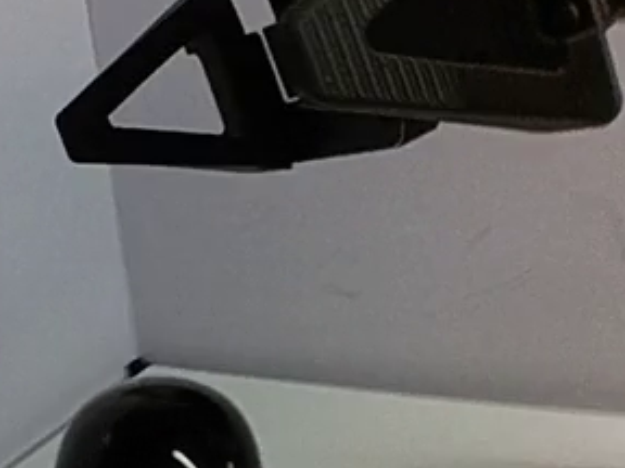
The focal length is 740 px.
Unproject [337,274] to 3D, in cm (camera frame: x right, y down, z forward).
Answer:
(3.0, 4.8, 89.6)

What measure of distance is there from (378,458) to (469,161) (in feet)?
1.088

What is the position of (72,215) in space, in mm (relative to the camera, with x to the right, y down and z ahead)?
(-286, -24, 853)

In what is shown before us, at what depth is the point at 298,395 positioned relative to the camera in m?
0.834

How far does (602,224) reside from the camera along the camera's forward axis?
0.771m

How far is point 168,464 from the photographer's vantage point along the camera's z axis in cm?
7.0

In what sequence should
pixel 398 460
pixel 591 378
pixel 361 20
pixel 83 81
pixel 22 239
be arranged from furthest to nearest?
pixel 83 81 → pixel 591 378 → pixel 22 239 → pixel 398 460 → pixel 361 20

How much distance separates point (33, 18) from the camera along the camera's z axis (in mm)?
789

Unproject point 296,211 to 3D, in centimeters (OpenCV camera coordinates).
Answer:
(-2.0, -2.7, 89.3)

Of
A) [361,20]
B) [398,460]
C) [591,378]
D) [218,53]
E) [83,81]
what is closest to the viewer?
[361,20]

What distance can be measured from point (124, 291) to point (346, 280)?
29.6 cm

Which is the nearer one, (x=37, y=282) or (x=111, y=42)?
(x=37, y=282)

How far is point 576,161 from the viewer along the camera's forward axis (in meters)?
0.763

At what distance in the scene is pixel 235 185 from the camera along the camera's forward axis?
0.911 meters

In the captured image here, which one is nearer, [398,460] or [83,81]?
[398,460]

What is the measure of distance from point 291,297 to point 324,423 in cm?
20.5

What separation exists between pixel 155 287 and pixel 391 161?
0.379 metres

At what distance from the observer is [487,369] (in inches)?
33.99

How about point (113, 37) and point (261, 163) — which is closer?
point (261, 163)

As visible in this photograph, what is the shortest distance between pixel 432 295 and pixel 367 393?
0.138 m

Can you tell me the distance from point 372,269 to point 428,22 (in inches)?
29.77

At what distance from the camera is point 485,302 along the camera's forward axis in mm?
842

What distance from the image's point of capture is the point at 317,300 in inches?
36.11
